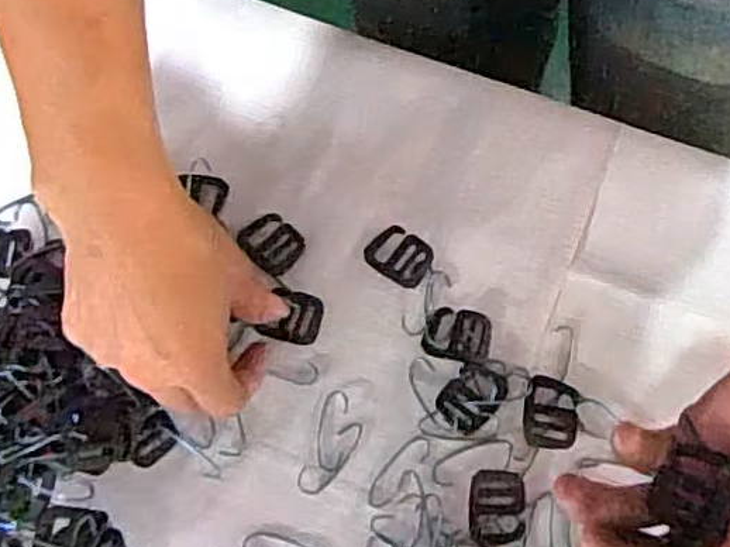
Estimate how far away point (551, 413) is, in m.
0.398
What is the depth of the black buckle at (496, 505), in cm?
38.6
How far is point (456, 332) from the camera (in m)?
0.413
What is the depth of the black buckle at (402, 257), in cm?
43.2
